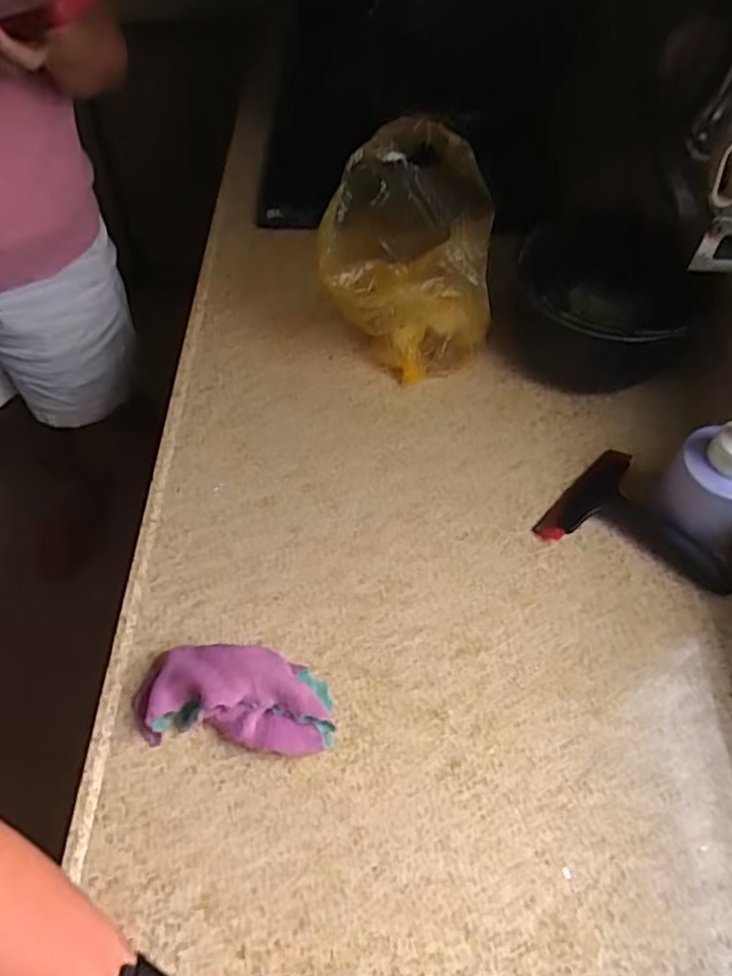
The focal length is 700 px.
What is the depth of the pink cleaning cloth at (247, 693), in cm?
56.9
